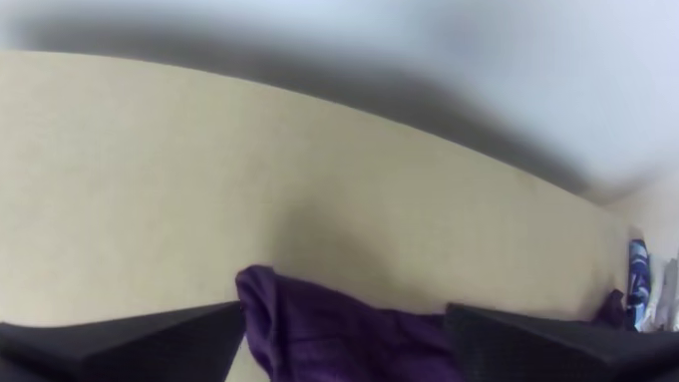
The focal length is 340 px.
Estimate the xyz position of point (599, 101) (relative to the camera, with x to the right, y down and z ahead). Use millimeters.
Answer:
(435, -164, 445)

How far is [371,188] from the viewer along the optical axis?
9.02 inches

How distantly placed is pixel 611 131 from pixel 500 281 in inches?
20.84

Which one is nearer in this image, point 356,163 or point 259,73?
point 356,163

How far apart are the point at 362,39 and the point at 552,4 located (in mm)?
238

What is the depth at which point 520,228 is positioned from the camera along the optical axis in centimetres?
29.9

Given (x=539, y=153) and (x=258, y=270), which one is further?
(x=539, y=153)

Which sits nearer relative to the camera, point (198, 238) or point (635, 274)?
point (198, 238)

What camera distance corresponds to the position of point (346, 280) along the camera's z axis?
192 millimetres

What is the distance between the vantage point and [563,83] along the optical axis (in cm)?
42.3

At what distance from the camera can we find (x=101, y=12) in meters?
0.293

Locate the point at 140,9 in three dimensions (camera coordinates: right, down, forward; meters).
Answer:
(-0.227, -0.215, 0.307)

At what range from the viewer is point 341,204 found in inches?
8.37

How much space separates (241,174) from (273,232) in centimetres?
3.8

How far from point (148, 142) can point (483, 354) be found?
7.31 inches

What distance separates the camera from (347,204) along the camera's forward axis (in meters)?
0.215

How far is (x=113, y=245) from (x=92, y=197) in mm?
29

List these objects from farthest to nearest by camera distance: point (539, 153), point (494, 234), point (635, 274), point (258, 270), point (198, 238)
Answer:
point (539, 153)
point (635, 274)
point (494, 234)
point (198, 238)
point (258, 270)

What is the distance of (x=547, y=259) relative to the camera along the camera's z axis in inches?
12.02

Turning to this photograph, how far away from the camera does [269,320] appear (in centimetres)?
13.9

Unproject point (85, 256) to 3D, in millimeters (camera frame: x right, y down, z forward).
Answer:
(-124, 29, 131)

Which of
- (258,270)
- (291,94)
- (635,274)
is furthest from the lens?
(635,274)

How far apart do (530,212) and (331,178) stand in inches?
9.09
